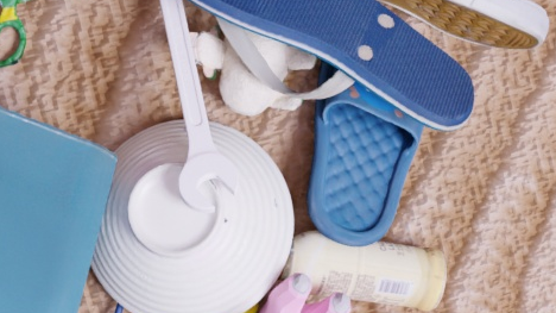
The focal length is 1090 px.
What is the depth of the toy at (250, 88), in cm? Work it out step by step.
Opposite edges: (194, 33), (308, 70)
Actual span ≈ 10.2 cm
Span in pixels = sqrt((308 - 194)^2 + (70 - 33)^2) = 120 px
Distance from the camera = focal length * actual span / span in pixels = 1090 * 10.2 / 120 = 92.7 cm
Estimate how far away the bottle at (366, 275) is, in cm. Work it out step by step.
Opposite edges: (289, 260), (446, 283)
Actual span ≈ 13.9 cm
Span in pixels = sqrt((446 - 289)^2 + (283 - 260)^2) = 159 px
Distance from the camera = focal length * actual span / span in pixels = 1090 * 13.9 / 159 = 95.3 cm
